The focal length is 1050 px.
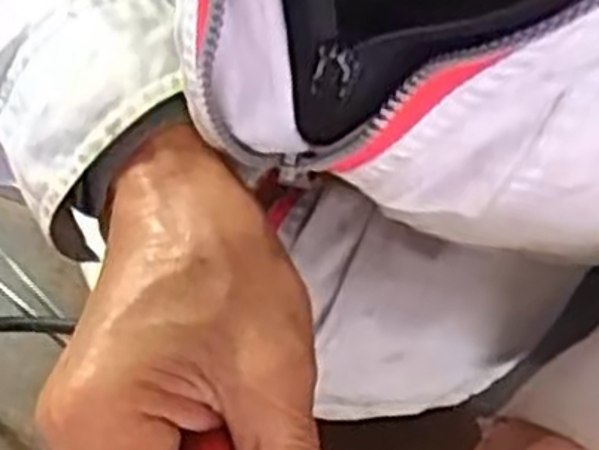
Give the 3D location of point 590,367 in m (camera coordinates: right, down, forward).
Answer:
(0.084, 0.043, 0.336)

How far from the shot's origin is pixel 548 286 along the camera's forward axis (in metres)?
0.42

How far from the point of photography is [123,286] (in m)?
0.30

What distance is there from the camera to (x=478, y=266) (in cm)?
41.1

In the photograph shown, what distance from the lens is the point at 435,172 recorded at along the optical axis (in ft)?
0.95

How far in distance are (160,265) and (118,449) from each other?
56mm

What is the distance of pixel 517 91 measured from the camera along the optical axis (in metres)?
0.26

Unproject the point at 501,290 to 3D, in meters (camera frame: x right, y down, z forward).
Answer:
(0.072, 0.025, 0.418)

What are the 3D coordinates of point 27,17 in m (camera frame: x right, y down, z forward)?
(-0.088, -0.068, 0.335)

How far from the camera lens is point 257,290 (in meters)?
0.30

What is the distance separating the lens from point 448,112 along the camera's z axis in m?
0.27

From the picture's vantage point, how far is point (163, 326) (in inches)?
11.18

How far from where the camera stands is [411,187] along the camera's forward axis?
0.982ft
